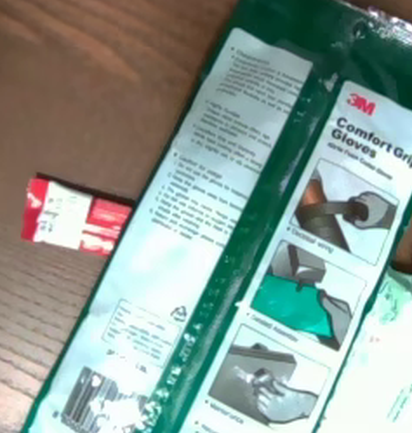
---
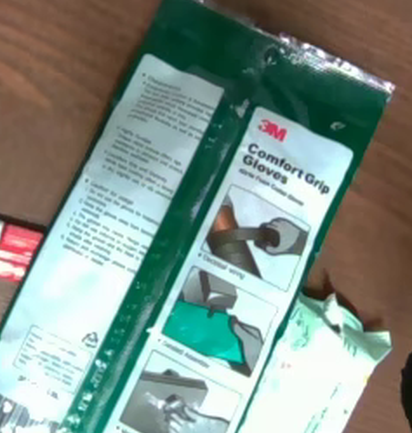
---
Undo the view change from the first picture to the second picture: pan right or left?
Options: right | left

left

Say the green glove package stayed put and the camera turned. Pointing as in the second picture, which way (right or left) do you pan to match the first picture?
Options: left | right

left

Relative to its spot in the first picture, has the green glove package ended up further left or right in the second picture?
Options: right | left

left

